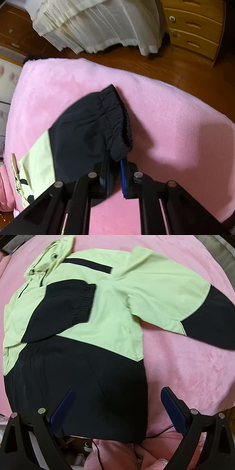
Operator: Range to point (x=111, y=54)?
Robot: 877 millimeters
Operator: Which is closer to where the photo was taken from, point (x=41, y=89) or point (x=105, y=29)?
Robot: point (x=41, y=89)
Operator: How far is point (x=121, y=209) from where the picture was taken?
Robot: 122 millimeters
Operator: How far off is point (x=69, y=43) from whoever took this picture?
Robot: 983 millimeters
